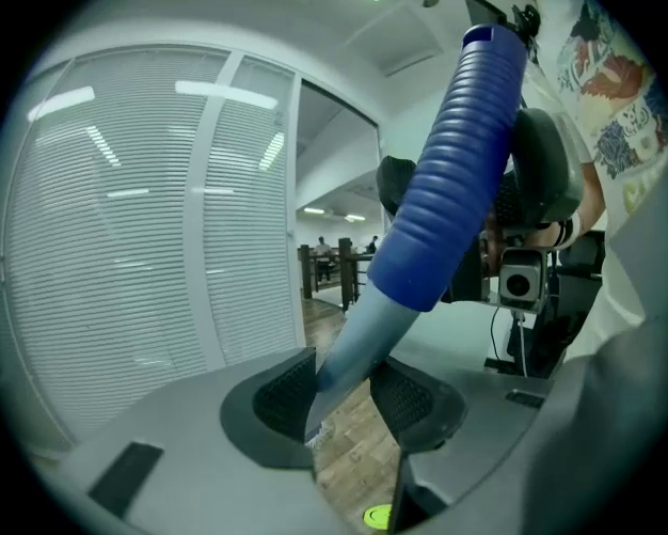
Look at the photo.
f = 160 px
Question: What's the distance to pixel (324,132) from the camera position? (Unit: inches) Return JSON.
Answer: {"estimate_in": 105.4}

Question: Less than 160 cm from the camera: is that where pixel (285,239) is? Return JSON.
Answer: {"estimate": true}

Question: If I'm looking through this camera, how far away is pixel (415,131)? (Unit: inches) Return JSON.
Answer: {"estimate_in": 41.3}

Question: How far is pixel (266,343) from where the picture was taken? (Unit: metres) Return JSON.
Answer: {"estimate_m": 0.789}

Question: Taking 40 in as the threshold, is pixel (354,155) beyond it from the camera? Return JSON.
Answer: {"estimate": true}

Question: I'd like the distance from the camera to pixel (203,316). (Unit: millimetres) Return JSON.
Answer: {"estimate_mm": 591}

